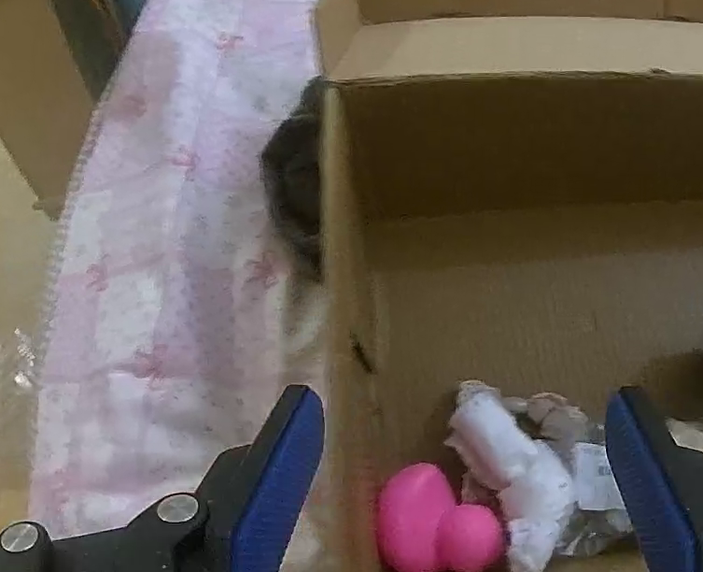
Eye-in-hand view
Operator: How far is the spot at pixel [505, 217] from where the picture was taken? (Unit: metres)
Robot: Approximately 0.282 metres.
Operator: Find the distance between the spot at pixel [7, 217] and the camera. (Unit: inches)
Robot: Approximately 46.6 inches.
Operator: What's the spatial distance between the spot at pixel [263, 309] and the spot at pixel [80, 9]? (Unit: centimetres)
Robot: Approximately 32.2 centimetres.
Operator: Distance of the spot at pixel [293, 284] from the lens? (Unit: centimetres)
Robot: Approximately 31.7 centimetres.
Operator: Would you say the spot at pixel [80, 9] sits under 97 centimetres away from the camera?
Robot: Yes.
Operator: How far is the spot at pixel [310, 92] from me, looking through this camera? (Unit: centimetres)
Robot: Approximately 30.2 centimetres.
